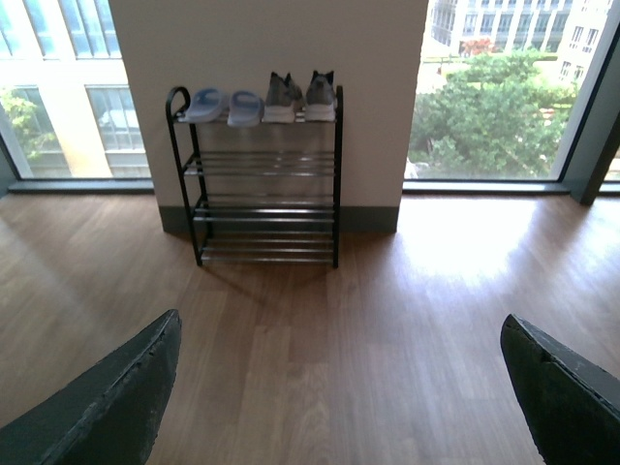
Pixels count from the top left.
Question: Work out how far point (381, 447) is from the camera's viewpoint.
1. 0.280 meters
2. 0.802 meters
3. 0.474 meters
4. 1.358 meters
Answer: 2. 0.802 meters

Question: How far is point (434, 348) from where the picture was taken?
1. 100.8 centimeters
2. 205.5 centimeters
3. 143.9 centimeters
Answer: 1. 100.8 centimeters

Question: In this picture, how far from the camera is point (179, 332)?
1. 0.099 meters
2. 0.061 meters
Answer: 1. 0.099 meters

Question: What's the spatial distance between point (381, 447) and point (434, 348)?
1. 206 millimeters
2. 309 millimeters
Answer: 2. 309 millimeters

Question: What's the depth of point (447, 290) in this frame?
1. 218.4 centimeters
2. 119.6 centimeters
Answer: 2. 119.6 centimeters

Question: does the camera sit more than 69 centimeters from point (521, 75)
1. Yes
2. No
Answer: 1. Yes

